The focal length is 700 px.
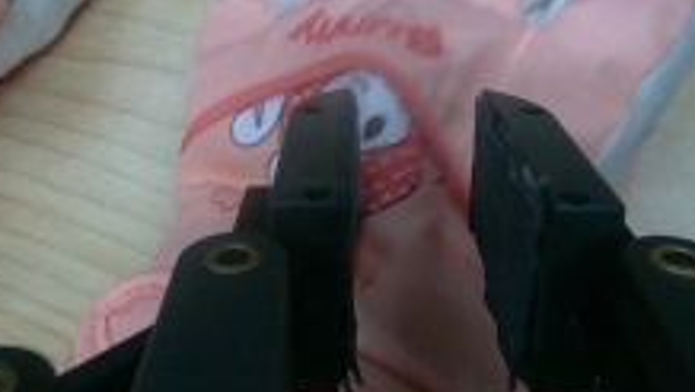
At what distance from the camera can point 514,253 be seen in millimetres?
84

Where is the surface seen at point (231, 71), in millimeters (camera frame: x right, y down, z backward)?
(-25, -27, -149)

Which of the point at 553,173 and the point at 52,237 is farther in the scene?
the point at 52,237

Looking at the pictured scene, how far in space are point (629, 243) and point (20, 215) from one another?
0.15 m

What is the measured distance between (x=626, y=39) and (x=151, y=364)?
0.12m

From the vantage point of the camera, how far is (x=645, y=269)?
7.0 centimetres

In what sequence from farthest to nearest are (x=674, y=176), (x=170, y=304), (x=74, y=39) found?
(x=74, y=39) → (x=674, y=176) → (x=170, y=304)

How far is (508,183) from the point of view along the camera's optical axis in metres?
0.09

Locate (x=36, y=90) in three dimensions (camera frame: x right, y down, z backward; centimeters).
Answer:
(-8.3, -2.8, -18.3)

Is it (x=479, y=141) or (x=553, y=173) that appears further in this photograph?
(x=479, y=141)

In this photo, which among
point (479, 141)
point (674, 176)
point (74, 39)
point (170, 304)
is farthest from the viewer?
point (74, 39)

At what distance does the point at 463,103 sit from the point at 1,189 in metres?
0.12

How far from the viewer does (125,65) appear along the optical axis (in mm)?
185

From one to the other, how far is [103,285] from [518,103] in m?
0.11

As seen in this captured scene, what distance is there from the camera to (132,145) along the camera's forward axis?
0.18 metres

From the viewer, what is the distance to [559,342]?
0.265ft

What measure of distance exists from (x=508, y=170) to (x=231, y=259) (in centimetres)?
3.6

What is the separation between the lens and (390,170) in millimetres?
122

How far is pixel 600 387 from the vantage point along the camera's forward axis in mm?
79

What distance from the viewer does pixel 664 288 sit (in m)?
0.07

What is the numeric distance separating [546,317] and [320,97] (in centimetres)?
5.4

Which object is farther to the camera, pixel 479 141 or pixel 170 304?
pixel 479 141

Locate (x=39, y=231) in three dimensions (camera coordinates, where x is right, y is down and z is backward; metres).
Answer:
(-0.074, 0.008, -0.169)
